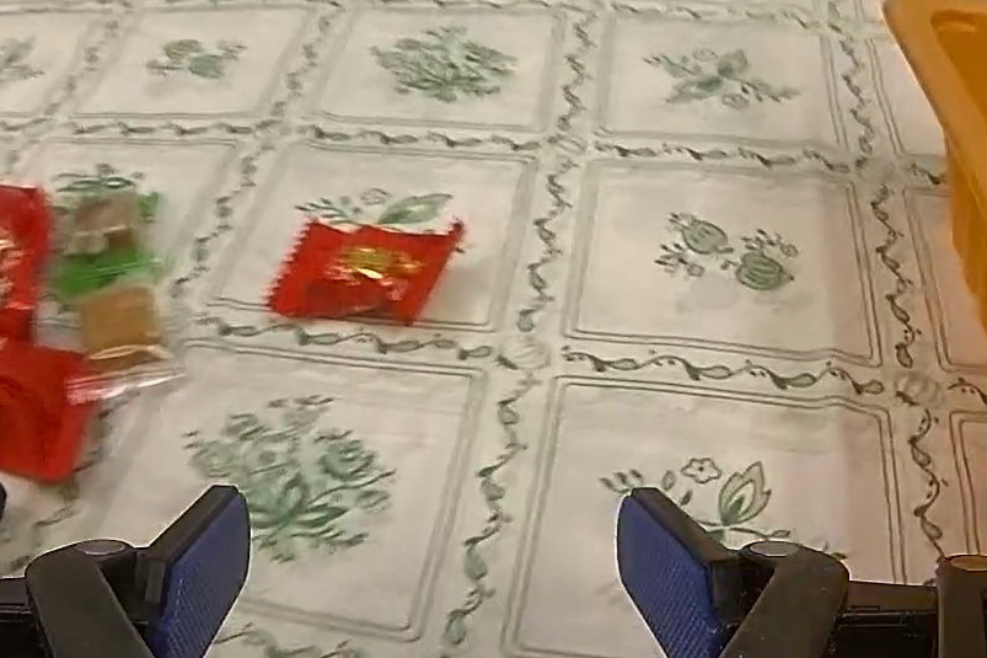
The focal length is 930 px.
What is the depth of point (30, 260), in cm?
24.7
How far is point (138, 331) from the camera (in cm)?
23.6
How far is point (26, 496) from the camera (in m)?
0.21
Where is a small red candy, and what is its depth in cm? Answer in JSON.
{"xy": [384, 274], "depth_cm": 23.4}
